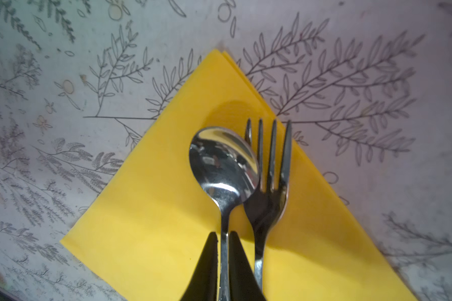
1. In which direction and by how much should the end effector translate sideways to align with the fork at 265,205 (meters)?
Should be 0.023 m right.
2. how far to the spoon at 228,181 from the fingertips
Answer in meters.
The fingertips are 0.039 m from the spoon at 228,181.
